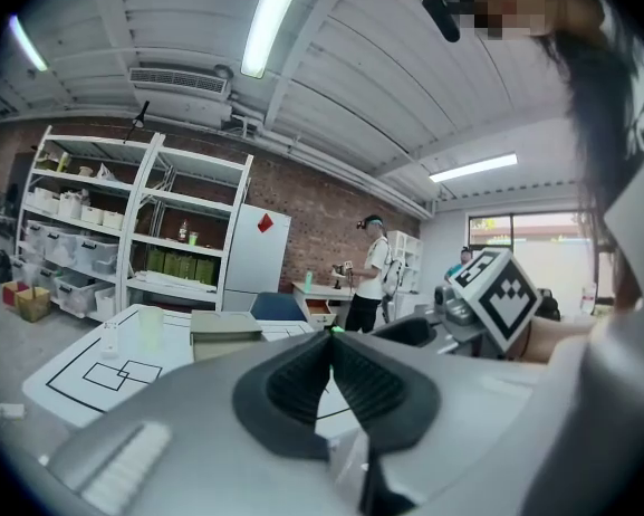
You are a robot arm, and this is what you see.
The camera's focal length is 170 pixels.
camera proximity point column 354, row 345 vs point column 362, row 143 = point column 354, row 345
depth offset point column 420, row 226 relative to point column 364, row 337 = 3.61m
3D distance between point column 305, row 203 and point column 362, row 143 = 1.22m
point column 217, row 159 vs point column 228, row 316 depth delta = 0.68m
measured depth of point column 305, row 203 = 2.40m
